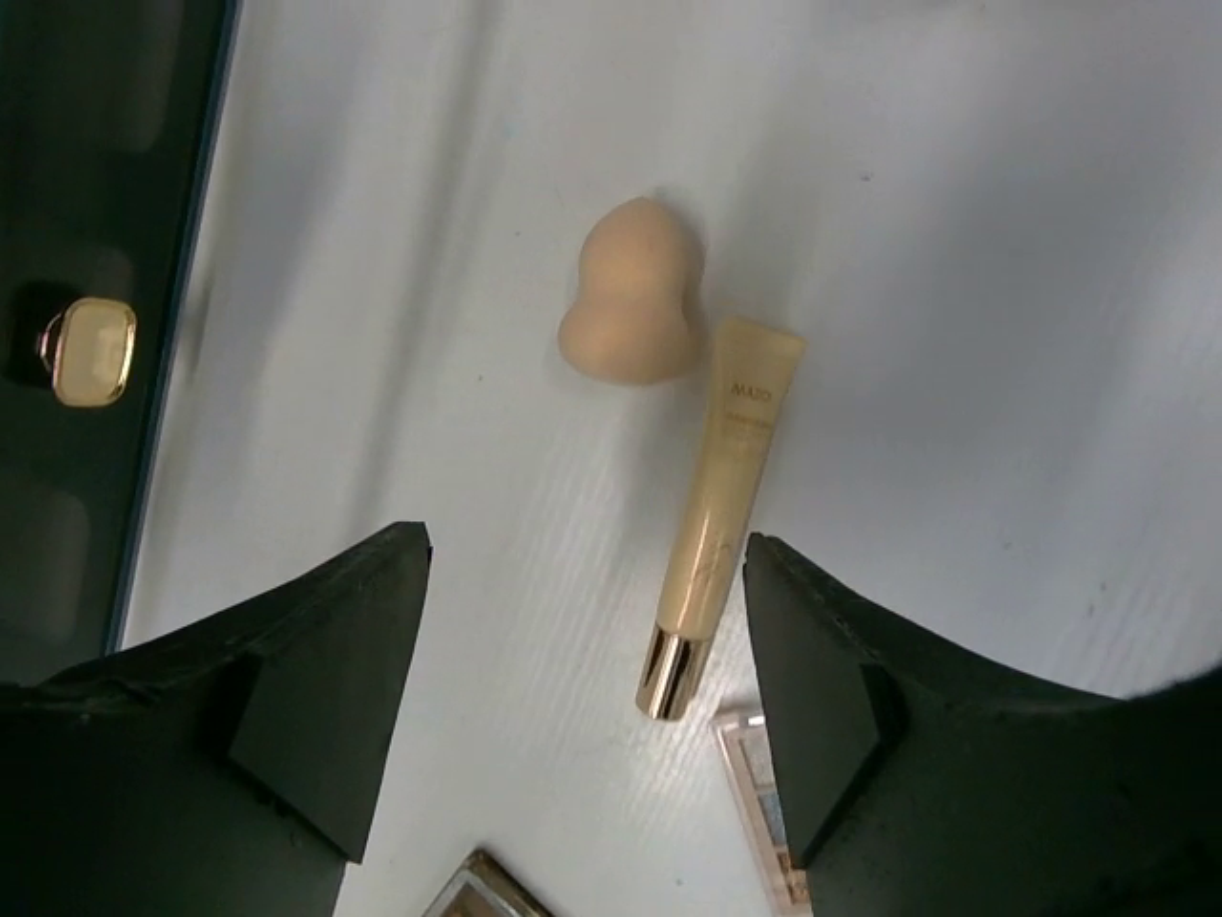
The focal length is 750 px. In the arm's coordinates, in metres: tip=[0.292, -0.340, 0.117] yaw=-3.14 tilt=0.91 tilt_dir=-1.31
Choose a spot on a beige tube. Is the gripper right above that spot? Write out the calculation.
Beige tube: pixel (718, 488)
Spot straight below the gripper: (680, 515)
Gap right in the picture: about 0.012 m
Gap up in the picture: about 0.009 m
Picture right, in the arm's axes = (cos(yaw), sin(yaw)) = (cos(-3.14), sin(-3.14)) = (-1.000, -0.002)
Picture up, in the arm's axes = (-sin(yaw), cos(yaw)) = (0.002, -1.000)
Move = gap right * picture right + gap up * picture up = 0.012 * (-1.000, -0.002) + 0.009 * (0.002, -1.000) = (-0.012, -0.009) m
Goal = tip + move = (0.292, -0.340) + (-0.012, -0.009) = (0.280, -0.349) m
Distance to move = sqrt((-0.012)^2 + (-0.009)^2) = 0.015 m
Lined up (within 0.02 m)? 0.015 < 0.02, so yes
